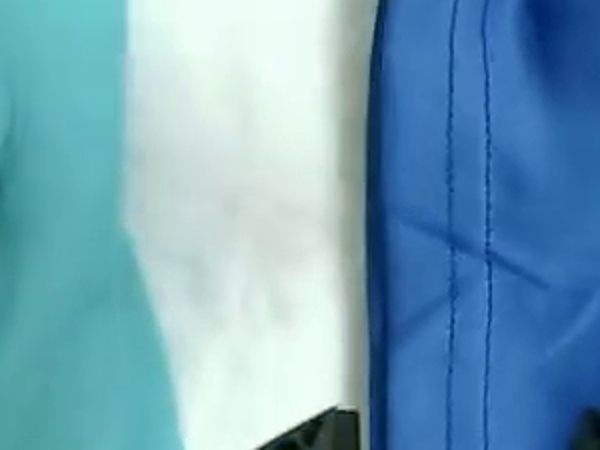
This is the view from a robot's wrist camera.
| pixel [231, 219] z-depth | 0.187 metres. |
| depth to pixel [377, 155] | 0.170 metres. |
| true distance pixel [249, 147] to pixel [173, 229] | 0.023 metres. |
| pixel [249, 147] camera distance | 0.187 metres. |
| distance camera to pixel [437, 121] | 0.167 metres. |
| depth at pixel [173, 229] | 0.189 metres. |
| camera range to pixel [509, 73] | 0.168 metres. |
